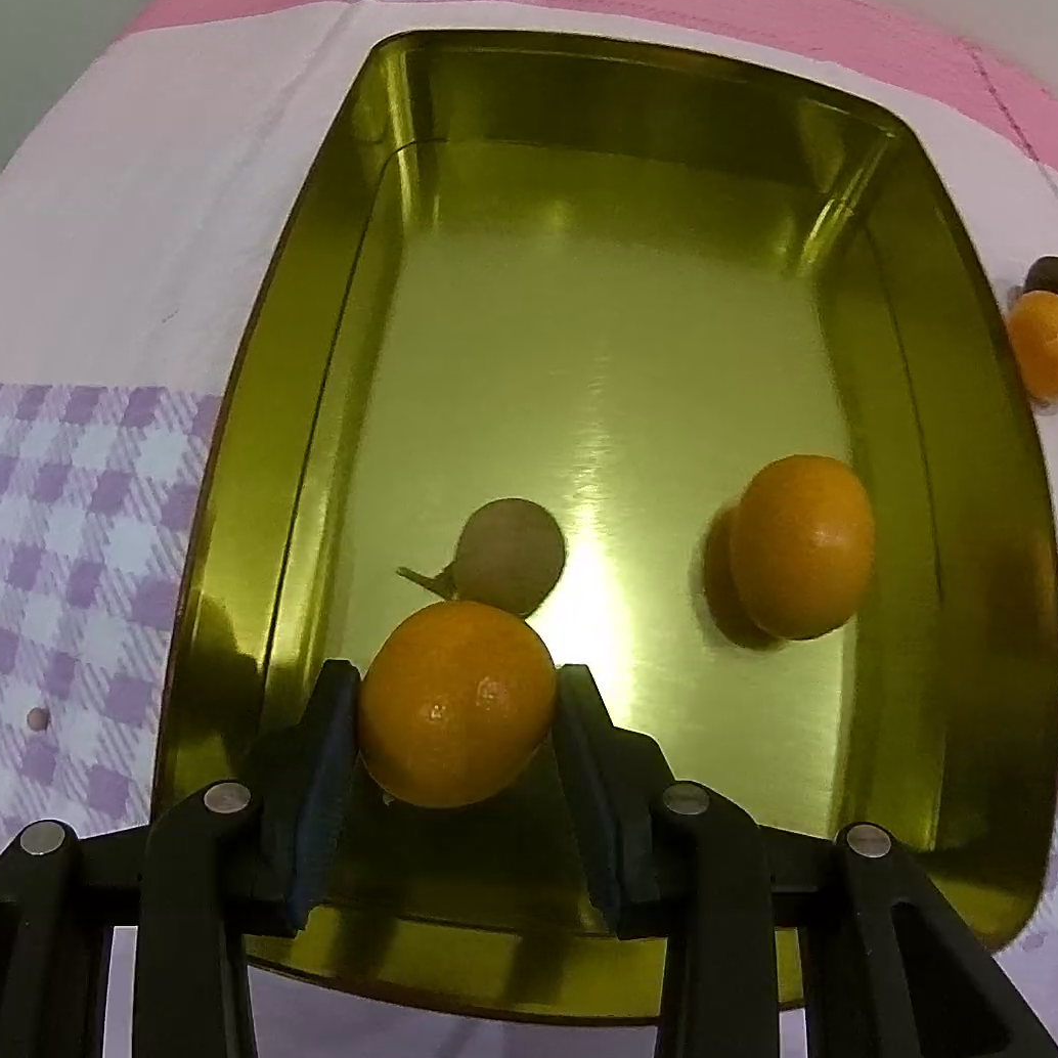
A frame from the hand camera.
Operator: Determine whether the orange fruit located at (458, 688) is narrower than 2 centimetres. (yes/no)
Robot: no
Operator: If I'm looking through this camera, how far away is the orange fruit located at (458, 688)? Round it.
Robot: 10 centimetres
